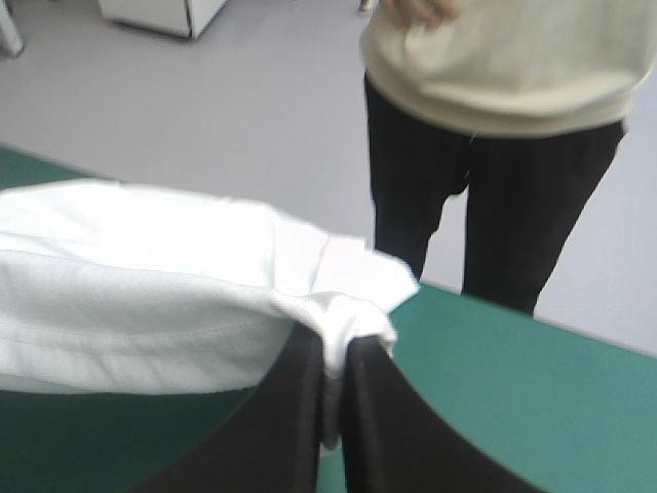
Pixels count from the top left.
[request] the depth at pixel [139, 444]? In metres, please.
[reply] 0.420
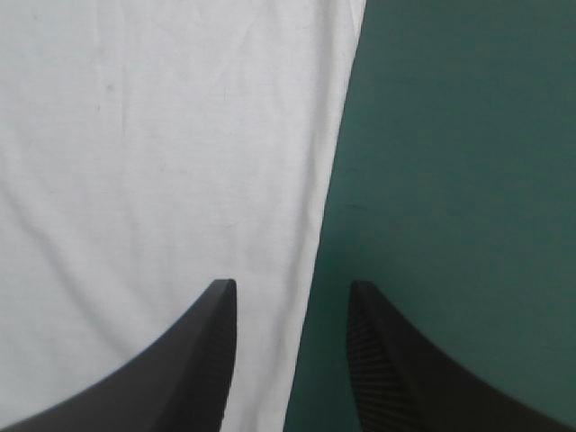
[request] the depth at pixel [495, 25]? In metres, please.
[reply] 0.264
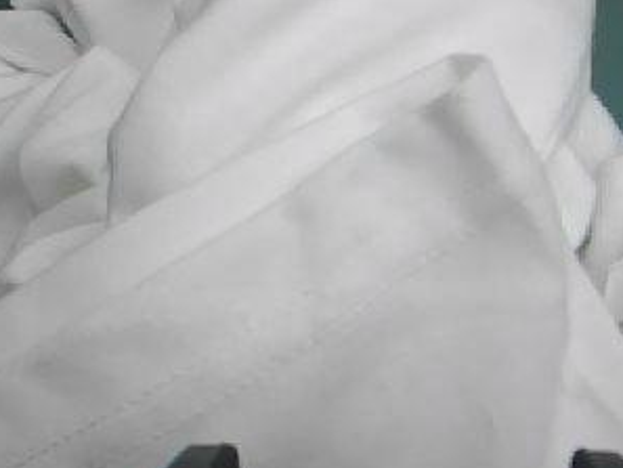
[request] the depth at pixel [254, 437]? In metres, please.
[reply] 0.183
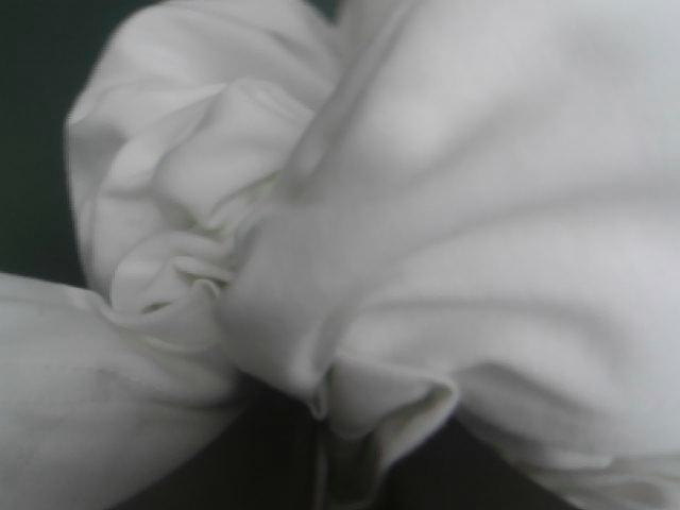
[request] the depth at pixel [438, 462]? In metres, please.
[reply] 0.070
